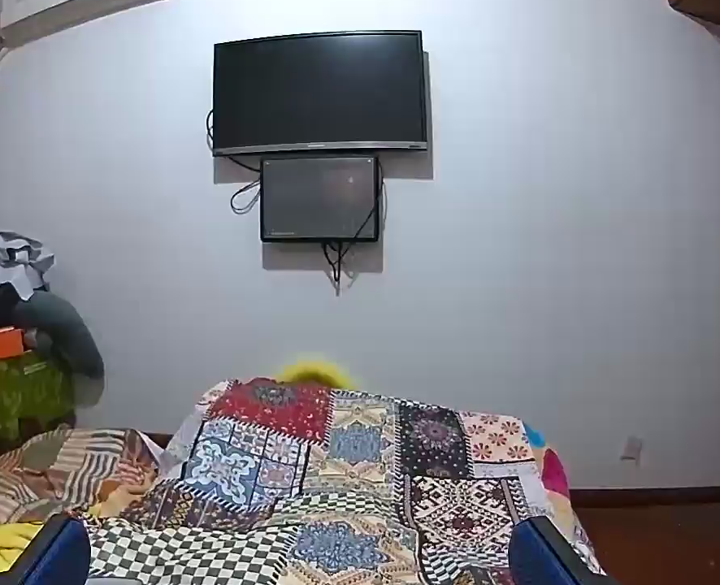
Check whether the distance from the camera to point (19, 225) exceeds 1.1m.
yes
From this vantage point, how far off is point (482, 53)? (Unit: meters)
1.63
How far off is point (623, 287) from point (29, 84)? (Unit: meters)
2.56
